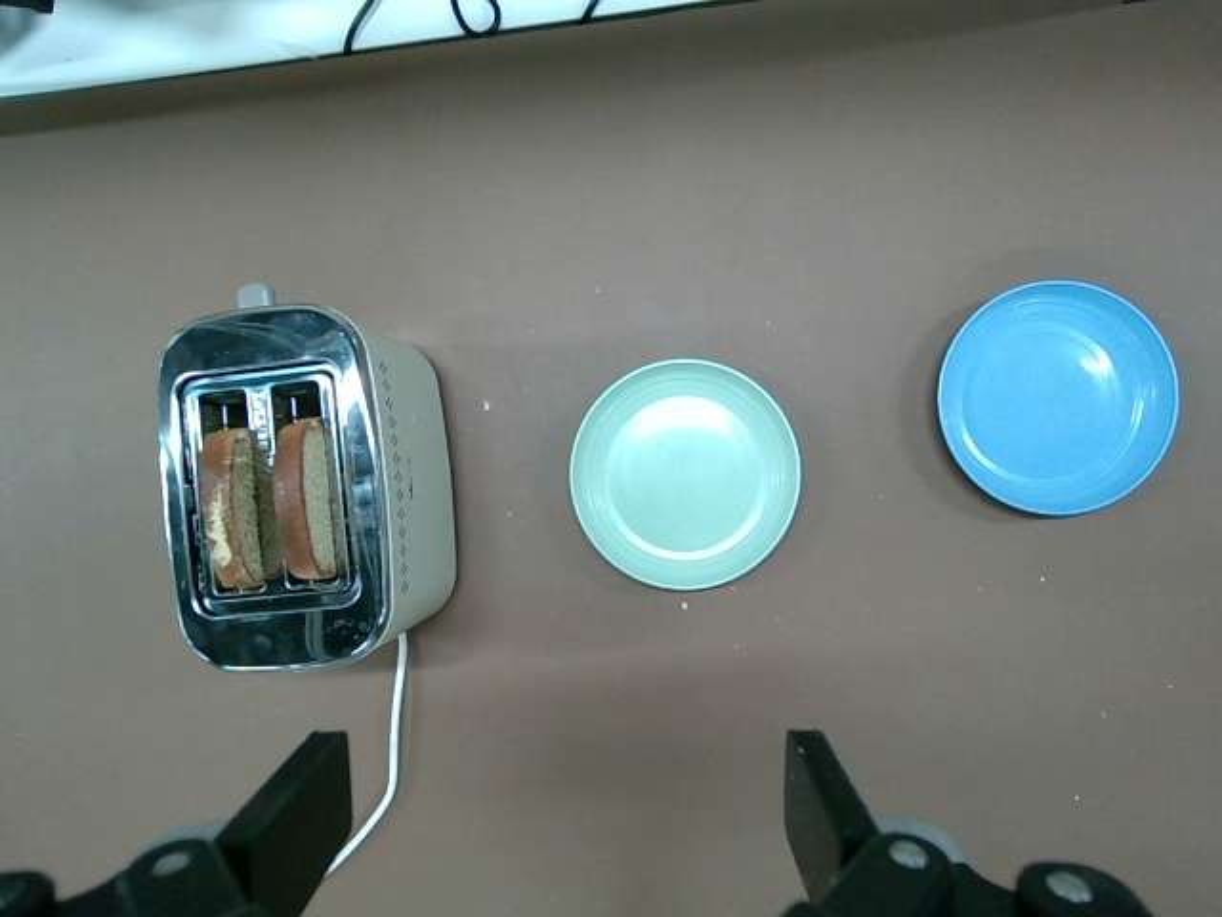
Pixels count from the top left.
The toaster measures 0.214 m across.
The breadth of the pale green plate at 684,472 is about 0.196 m.
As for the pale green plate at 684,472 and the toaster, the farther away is the pale green plate.
